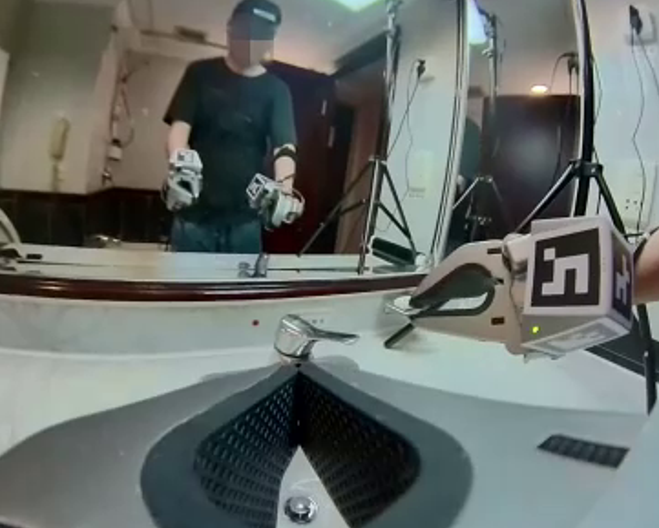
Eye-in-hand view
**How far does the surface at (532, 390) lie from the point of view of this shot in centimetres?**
44.8

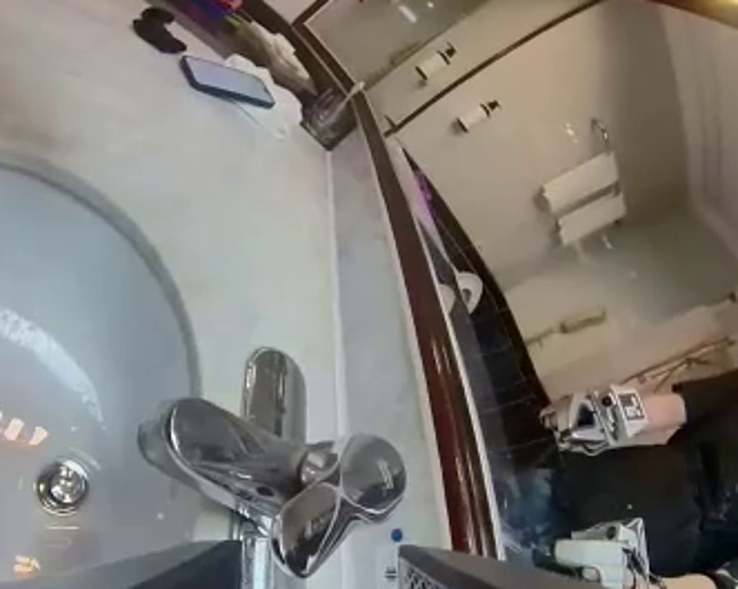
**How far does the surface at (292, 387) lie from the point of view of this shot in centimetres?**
29.0

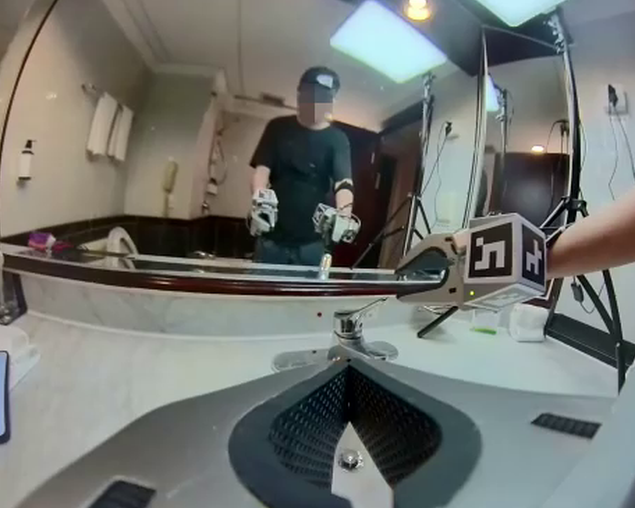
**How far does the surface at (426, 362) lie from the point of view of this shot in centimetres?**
38.7

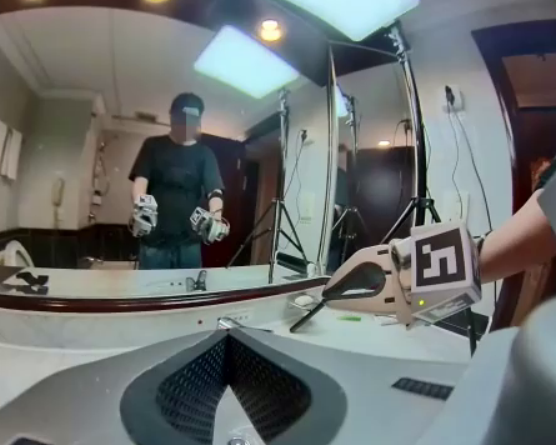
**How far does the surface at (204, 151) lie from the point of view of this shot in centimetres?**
101.2

